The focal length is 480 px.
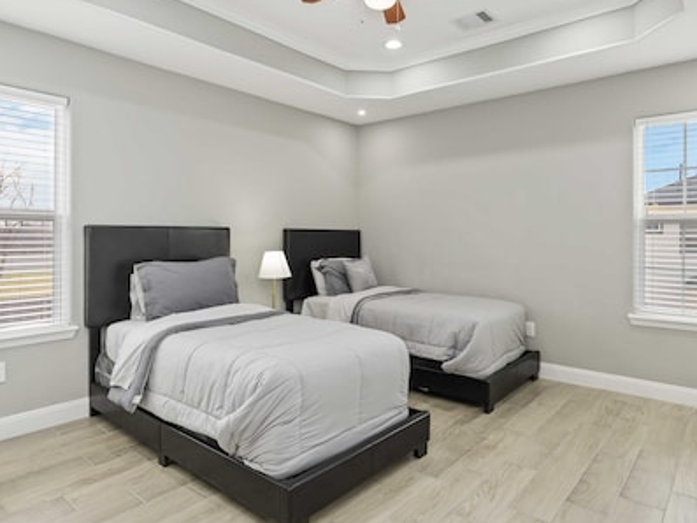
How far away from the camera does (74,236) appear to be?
3408 mm

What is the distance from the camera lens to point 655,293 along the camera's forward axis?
376 cm

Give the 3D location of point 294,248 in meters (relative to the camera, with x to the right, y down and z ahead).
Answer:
(-0.54, -0.14, 4.89)

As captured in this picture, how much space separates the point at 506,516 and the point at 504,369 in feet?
5.21

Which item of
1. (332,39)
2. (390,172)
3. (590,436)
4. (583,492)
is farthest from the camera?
(390,172)

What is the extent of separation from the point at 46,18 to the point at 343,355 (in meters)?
2.76

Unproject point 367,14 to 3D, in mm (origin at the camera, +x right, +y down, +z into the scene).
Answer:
(150, -1817, 3459)

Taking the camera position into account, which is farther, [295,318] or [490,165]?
[490,165]

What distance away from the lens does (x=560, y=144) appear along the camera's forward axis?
13.6 feet

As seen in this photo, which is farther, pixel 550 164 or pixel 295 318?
pixel 550 164

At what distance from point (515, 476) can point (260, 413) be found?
1435 mm

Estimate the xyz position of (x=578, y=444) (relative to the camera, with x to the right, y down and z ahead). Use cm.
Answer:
(142, 112, 297)

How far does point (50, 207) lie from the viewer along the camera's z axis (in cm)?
333

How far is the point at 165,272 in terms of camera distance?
3491 millimetres

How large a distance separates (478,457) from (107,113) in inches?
135

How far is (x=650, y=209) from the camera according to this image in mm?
3740

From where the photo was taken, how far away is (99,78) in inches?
137

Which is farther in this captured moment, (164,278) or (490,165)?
(490,165)

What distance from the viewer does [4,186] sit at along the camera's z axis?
10.3ft

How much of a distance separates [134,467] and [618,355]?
361 centimetres

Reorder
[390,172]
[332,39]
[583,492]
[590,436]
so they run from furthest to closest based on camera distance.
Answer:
1. [390,172]
2. [332,39]
3. [590,436]
4. [583,492]

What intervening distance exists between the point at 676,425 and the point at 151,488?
10.8ft

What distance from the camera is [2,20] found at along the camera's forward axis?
3.03 m
